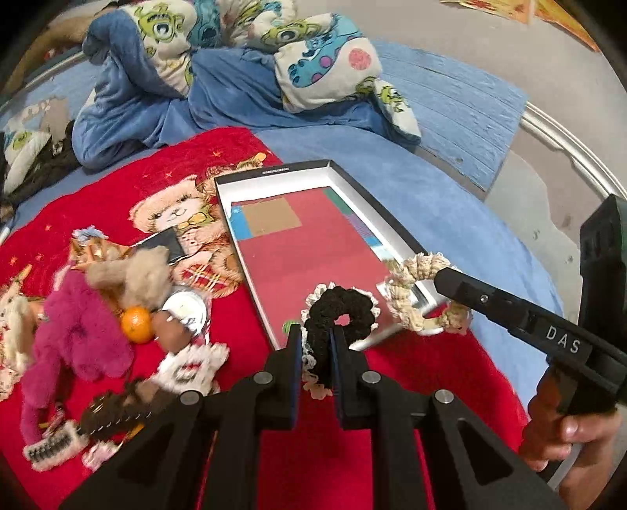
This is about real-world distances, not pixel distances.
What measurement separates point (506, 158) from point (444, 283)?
716mm

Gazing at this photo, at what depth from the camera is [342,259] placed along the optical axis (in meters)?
0.297

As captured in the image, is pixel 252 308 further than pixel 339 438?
Yes

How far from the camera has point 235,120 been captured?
0.582 m

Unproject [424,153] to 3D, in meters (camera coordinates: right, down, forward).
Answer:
(0.413, -0.429, 0.760)

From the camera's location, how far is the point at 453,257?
35.2 cm

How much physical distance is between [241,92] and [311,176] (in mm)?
468

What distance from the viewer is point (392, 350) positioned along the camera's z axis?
9.05 inches

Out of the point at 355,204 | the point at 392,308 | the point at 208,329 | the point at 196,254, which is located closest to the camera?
the point at 392,308

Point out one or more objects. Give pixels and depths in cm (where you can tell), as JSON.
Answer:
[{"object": "rumpled cartoon-print quilt", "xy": [235, 47]}, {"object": "red blanket", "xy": [412, 377], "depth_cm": 21.2}, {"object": "blue bedcover", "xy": [451, 204], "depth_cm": 46.6}]

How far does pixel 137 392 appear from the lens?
0.133 metres

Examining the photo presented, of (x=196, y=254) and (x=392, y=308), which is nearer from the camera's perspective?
(x=392, y=308)

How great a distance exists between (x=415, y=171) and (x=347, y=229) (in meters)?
0.366

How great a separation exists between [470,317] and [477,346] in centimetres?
14.7

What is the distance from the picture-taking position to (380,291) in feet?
0.892

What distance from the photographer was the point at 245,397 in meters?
0.066

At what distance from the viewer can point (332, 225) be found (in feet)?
1.102

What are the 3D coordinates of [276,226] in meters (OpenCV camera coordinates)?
(-0.052, -0.057, 0.321)
